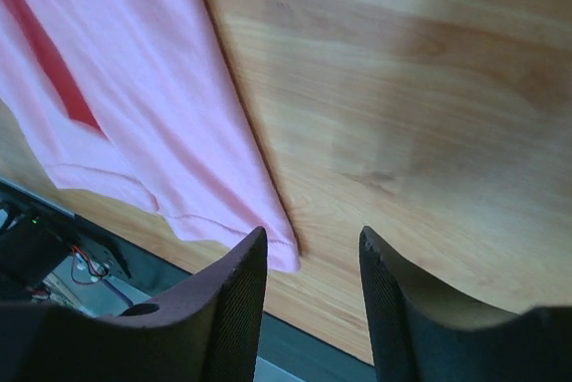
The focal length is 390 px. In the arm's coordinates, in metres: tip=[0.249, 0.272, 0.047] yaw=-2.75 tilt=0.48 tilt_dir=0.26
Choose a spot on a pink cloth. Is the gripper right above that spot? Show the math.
Pink cloth: at (116, 87)
Spot straight below the gripper: (348, 180)
Gap right in the image ≈ -0.130 m
Gap up in the image ≈ 0.012 m
Image right, in the arm's axes = (cos(yaw), sin(yaw)) = (cos(-2.75), sin(-2.75)) = (-0.924, -0.382)
Image up, in the arm's axes = (-sin(yaw), cos(yaw)) = (0.382, -0.924)
Move = gap right · image right + gap up · image up = -0.130 · (-0.924, -0.382) + 0.012 · (0.382, -0.924) = (0.125, 0.039) m
Target = tip + move = (0.249, 0.272) + (0.125, 0.039) = (0.374, 0.311) m
Length of the move = √(0.125² + 0.039²) = 0.131 m
Lined up (within 0.02 m)? 0.131 ≥ 0.02, so no
